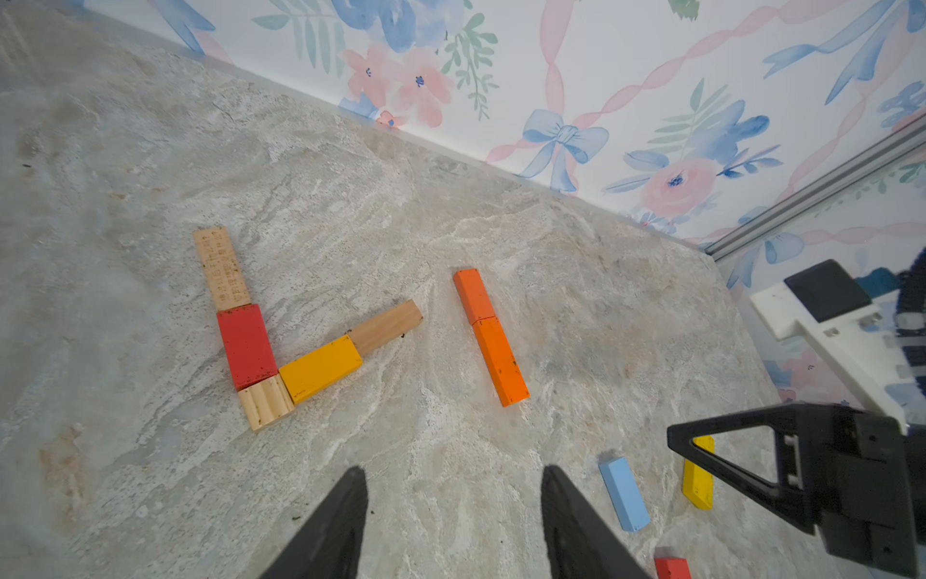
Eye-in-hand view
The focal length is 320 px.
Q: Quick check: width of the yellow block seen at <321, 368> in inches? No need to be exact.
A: 1in
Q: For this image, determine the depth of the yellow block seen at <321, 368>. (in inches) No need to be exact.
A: 11in
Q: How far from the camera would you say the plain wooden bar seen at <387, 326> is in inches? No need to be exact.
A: 12in
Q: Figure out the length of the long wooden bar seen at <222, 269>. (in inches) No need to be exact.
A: 3in
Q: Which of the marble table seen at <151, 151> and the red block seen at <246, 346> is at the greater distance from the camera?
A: the marble table
